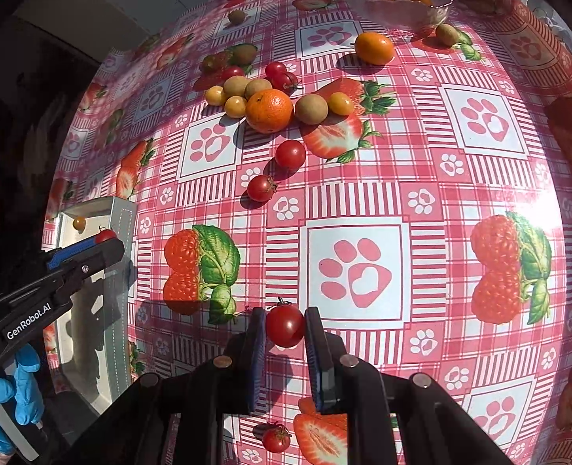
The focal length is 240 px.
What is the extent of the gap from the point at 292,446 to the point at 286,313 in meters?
0.136

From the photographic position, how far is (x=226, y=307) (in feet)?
0.592

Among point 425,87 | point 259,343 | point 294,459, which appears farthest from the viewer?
point 425,87

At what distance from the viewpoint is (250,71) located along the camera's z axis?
0.224 m

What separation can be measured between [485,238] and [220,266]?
202 mm

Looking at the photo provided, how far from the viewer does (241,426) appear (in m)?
0.157

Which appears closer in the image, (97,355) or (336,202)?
(336,202)

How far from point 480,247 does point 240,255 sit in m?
0.178

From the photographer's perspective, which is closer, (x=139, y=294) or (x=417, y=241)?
(x=417, y=241)

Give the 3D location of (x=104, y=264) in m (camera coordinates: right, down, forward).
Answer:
(-0.129, 0.019, 0.137)

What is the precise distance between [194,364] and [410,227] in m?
0.206

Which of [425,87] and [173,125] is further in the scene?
[173,125]

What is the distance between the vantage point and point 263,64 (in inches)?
8.65

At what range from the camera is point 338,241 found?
160mm

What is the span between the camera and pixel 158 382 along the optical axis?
2.27 inches

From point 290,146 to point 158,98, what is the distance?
0.251 metres

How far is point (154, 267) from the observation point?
0.706 ft

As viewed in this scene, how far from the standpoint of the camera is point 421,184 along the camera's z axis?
149mm

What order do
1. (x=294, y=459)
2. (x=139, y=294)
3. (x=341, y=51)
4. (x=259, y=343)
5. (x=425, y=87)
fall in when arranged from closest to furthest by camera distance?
(x=259, y=343) < (x=294, y=459) < (x=425, y=87) < (x=341, y=51) < (x=139, y=294)

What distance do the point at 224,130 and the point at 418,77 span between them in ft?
0.619

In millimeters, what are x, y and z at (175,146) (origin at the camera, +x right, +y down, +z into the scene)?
(-120, -97, 237)

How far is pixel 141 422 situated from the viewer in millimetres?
41

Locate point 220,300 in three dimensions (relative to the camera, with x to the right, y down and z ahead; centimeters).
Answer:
(-5.2, 5.3, 18.3)
